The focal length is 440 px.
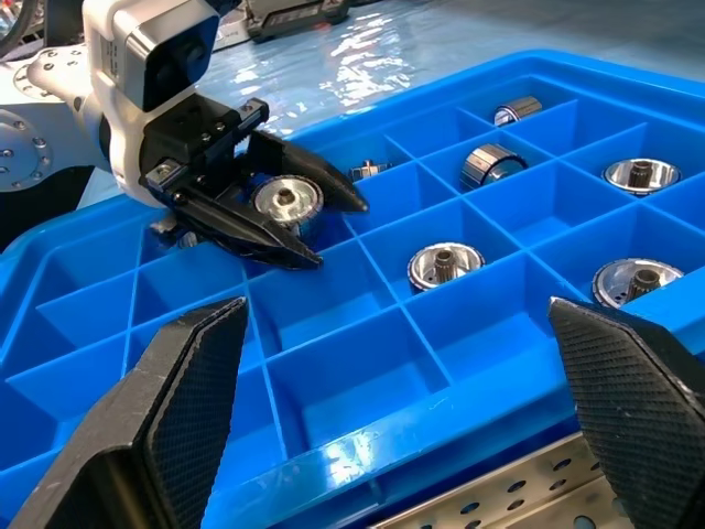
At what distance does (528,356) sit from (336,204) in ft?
0.42

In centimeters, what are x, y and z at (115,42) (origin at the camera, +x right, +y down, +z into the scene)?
(-8.6, -8.5, 16.3)

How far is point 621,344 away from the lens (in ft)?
0.25

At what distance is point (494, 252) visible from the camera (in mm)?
196

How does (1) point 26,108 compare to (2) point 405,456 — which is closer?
(2) point 405,456

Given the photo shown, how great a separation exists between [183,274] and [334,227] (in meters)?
0.08

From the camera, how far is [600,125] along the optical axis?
0.811 ft

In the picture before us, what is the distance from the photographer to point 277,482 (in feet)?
0.35

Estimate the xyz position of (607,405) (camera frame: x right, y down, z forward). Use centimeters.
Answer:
(4.9, 2.6, 8.0)

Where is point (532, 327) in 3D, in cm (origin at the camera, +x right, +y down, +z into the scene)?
(7.9, 2.6, 18.0)

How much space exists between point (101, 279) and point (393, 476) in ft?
0.74

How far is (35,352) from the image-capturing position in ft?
0.66

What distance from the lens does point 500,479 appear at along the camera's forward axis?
0.12 meters

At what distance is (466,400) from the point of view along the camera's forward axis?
0.11 meters

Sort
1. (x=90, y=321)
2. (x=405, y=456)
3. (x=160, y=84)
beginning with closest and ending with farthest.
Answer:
(x=405, y=456)
(x=160, y=84)
(x=90, y=321)

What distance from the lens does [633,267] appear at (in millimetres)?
165

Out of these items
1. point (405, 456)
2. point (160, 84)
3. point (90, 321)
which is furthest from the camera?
point (90, 321)

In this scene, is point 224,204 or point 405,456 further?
point 224,204

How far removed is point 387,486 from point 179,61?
0.577 ft

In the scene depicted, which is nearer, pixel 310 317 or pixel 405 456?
pixel 405 456

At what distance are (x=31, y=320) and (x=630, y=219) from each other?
0.28 m

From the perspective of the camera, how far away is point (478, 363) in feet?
0.57

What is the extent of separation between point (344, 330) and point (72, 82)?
0.610ft
